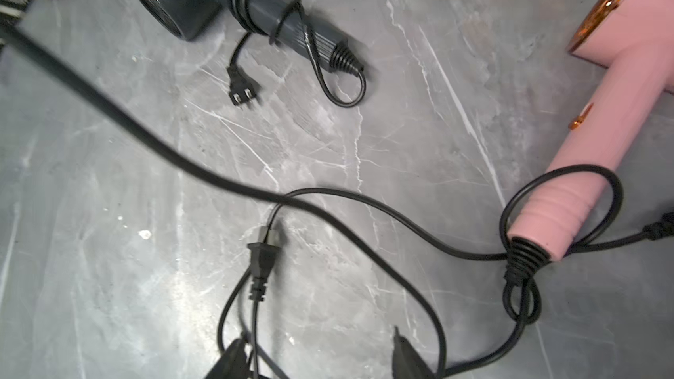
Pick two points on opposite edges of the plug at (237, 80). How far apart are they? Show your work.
Actual size ≈ 4.5 cm
Endpoints: (231, 65), (246, 102)
Size in pixels = sqrt((246 - 231)^2 + (102 - 65)^2) = 40 px
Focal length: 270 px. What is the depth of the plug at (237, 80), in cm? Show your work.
Distance = focal length * actual size / size in pixels = 270 * 4.5 / 40 = 30.4 cm
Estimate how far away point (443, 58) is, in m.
0.268
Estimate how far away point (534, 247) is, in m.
0.186
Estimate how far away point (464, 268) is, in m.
0.217
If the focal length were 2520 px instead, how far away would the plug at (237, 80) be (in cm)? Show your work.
Distance = focal length * actual size / size in pixels = 2520 * 4.5 / 40 = 283.5 cm
